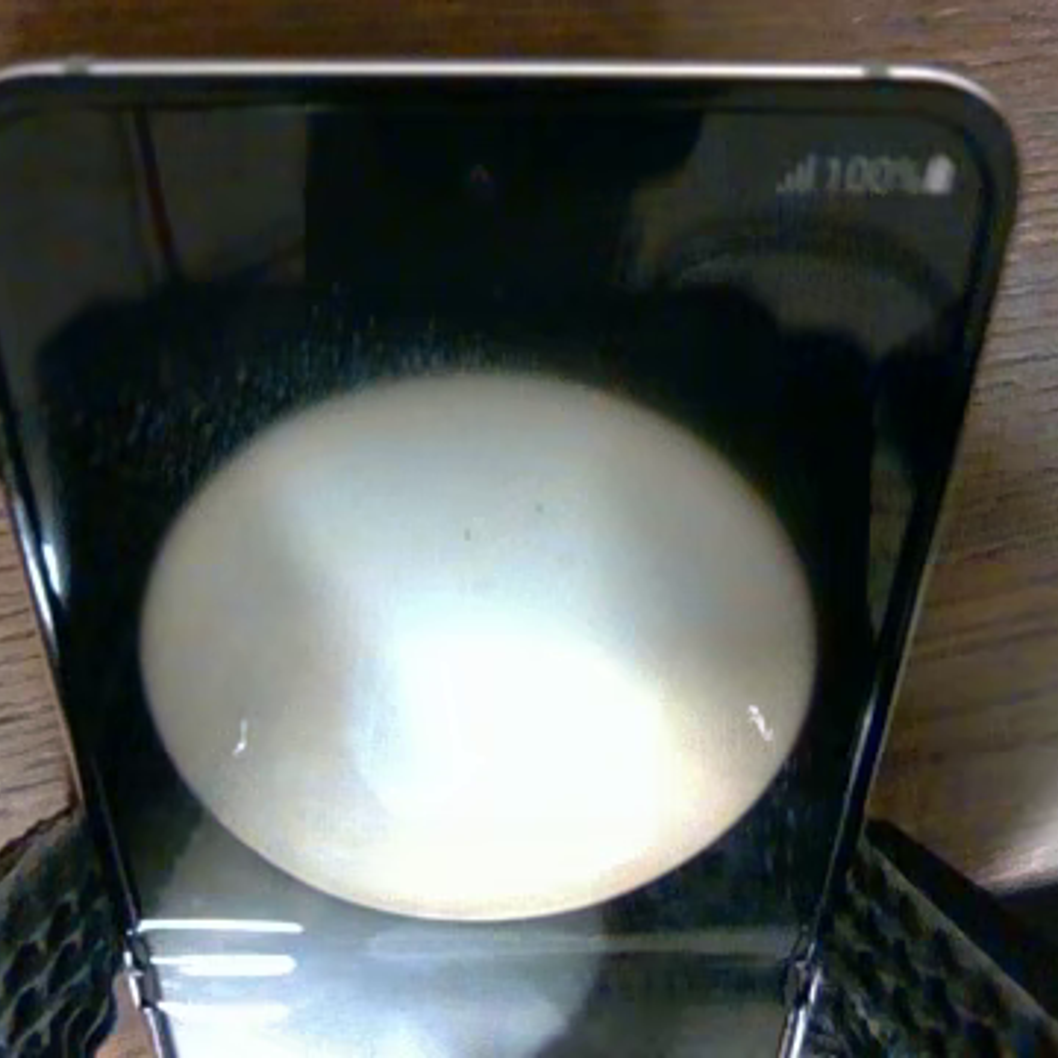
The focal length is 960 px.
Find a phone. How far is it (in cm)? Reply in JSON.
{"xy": [392, 307], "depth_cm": 6.7}
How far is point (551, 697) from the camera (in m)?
0.079
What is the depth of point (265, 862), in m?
0.085
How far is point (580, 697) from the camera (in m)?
0.079
